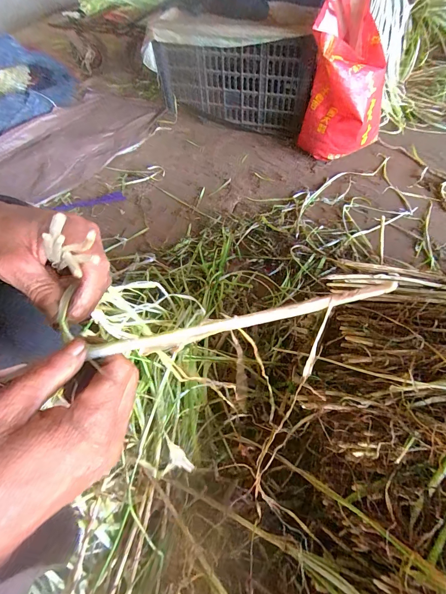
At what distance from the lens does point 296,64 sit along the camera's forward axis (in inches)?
32.48

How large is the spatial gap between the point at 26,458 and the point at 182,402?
316 mm

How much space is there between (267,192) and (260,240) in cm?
20.1

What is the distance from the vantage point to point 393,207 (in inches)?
31.98

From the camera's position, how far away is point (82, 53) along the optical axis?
131.1cm

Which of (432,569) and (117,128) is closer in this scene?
(432,569)

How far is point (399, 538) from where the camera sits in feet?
1.007

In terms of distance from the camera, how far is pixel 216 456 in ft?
1.564

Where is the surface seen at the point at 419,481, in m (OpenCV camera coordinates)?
(0.206, 0.190, 0.317)

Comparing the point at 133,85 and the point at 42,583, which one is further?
the point at 133,85

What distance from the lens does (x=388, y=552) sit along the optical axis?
0.314 metres

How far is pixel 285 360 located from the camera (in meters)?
0.566

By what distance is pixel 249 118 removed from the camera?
0.999m

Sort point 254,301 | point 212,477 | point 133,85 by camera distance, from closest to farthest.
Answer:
point 212,477 → point 254,301 → point 133,85

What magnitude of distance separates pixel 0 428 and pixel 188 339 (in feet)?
0.337

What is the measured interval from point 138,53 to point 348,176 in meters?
0.992

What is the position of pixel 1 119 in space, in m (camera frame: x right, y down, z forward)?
(-0.724, -0.592, 1.033)

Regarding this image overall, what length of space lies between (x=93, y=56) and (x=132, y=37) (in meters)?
0.233

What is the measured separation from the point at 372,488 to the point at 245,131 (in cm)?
106.1

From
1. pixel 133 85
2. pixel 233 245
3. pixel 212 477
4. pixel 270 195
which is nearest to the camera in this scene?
pixel 212 477

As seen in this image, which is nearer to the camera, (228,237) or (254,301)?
(254,301)

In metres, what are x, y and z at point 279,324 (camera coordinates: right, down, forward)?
(0.113, 0.051, 0.593)

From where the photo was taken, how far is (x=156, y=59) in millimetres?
960
